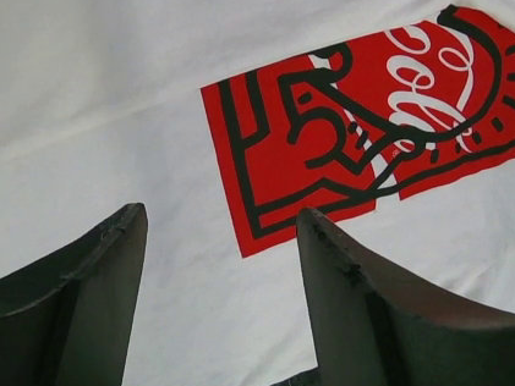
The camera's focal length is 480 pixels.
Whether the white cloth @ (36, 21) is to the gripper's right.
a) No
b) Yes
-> a) No
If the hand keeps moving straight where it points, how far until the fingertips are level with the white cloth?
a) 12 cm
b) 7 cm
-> a) 12 cm
